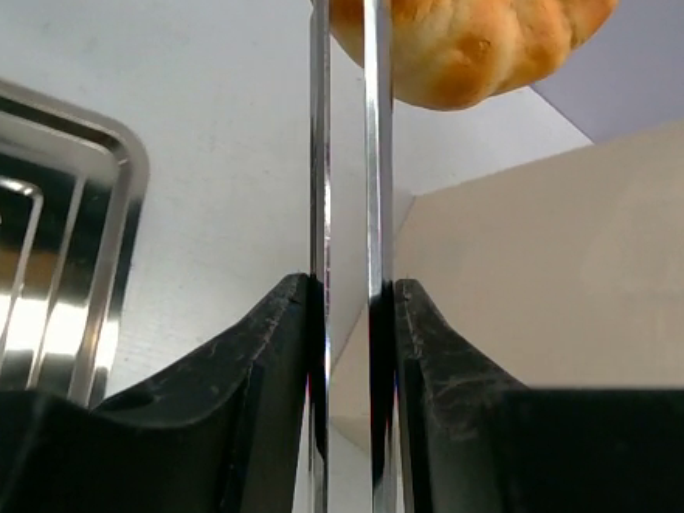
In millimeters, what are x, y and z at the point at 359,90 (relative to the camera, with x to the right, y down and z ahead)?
(18, -168, 607)

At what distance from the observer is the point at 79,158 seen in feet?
1.45

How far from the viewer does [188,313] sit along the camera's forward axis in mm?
479

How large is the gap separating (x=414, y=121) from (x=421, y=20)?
510mm

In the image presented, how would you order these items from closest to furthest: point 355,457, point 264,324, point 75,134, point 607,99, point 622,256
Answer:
point 264,324 < point 622,256 < point 75,134 < point 355,457 < point 607,99

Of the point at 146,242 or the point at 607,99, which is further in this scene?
the point at 607,99

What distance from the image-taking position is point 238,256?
1.682 ft

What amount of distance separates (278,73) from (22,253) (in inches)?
10.89

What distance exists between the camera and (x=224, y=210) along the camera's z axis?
51.2 centimetres

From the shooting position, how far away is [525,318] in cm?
44.8

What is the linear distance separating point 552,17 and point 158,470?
0.617 ft

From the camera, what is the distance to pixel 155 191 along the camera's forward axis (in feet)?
1.56

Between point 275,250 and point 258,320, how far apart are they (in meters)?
0.42

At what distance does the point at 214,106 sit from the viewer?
520 millimetres

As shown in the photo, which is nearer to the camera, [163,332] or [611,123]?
[163,332]

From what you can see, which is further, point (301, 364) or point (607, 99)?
point (607, 99)

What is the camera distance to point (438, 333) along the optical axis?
0.10 m

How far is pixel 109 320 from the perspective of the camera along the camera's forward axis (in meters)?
0.44

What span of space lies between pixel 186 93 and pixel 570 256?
1.092ft

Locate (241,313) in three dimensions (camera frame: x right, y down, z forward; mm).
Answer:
(-82, 46, 507)

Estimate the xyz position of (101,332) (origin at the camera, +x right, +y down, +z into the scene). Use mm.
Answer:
(-165, 52, 431)

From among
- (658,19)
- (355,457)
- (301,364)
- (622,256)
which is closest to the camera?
(301,364)

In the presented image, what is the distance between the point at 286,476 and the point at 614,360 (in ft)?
1.05
